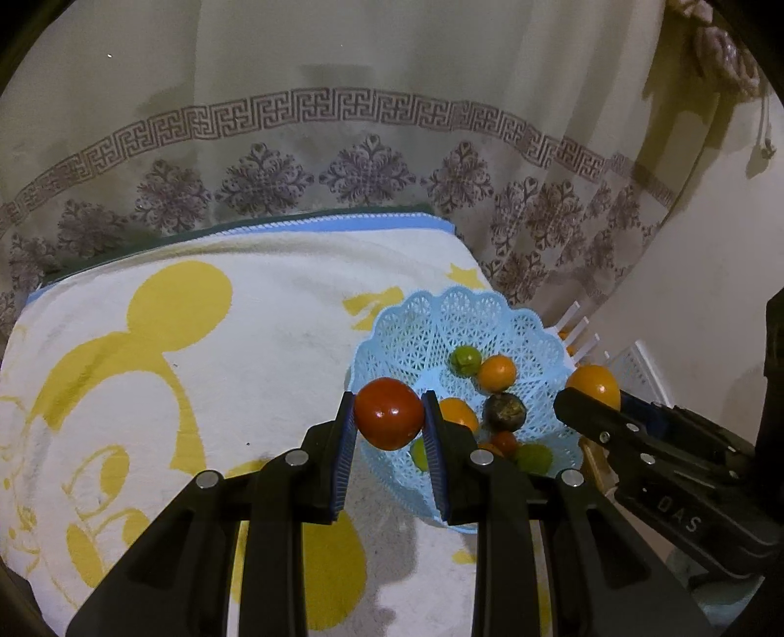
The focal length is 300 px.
**Looking at the light blue lattice basket at (412, 341), would the red tomato at (387, 410) have to come closer to the camera or go farther from it to end up there?**
Farther.

**Would a finger opening of 1 centimetre be wide enough for the red tomato at (387, 410)? True or false?**
False.

